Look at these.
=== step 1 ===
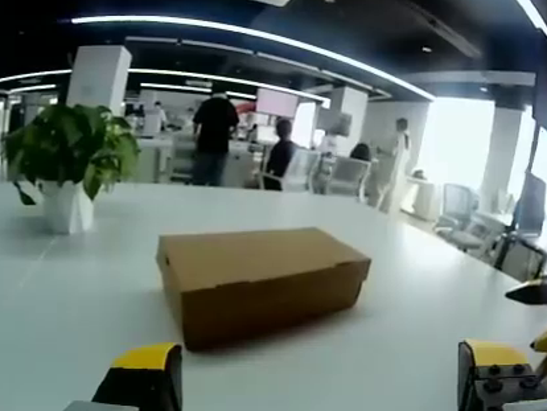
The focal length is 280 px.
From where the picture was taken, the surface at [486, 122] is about 3.83 m away.
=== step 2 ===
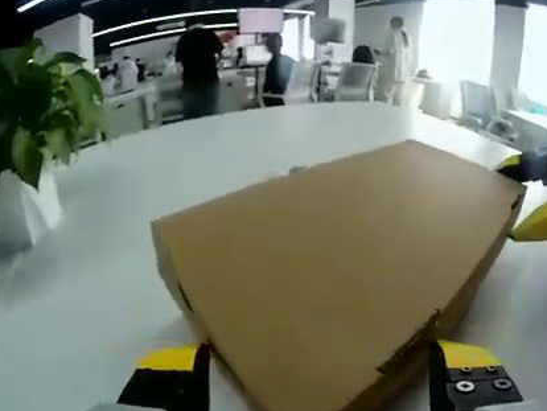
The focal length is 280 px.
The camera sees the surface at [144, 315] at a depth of 0.22 m.
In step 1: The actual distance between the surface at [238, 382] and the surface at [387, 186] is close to 3.83 m.
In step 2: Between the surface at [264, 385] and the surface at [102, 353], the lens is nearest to the surface at [264, 385].
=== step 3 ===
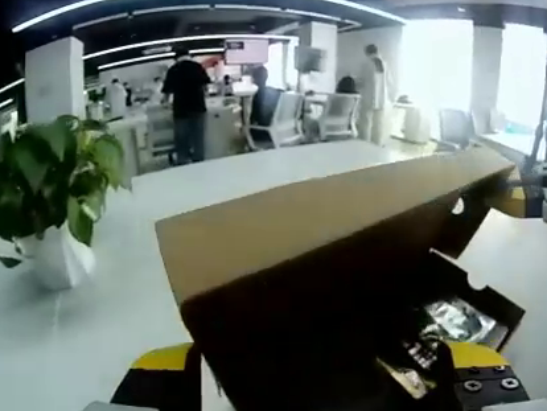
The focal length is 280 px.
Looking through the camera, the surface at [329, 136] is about 3.07 m away.
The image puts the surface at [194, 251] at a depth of 0.09 m.
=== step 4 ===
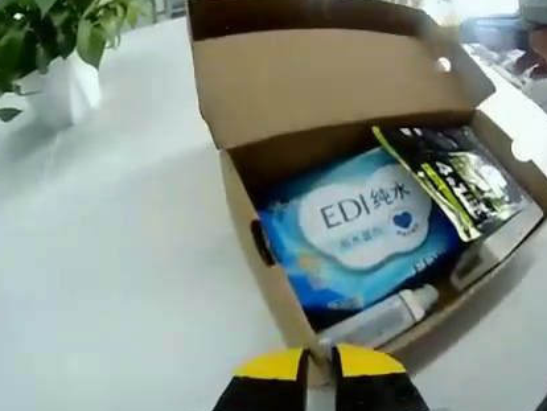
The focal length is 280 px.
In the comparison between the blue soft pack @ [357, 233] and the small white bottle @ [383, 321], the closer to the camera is the small white bottle.
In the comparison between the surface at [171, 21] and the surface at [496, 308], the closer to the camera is the surface at [496, 308].
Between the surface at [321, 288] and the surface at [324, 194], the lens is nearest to the surface at [321, 288].
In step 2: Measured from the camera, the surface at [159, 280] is 0.25 m away.
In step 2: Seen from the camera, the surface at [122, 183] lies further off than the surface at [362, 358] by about 0.39 m.
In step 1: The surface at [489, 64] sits 2.91 m from the camera.
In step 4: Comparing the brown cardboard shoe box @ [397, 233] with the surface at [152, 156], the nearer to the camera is the brown cardboard shoe box @ [397, 233].
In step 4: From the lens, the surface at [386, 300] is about 0.18 m away.
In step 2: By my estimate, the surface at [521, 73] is 2.67 m from the camera.
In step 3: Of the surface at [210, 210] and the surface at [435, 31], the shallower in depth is the surface at [210, 210].
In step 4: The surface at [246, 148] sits 0.19 m from the camera.
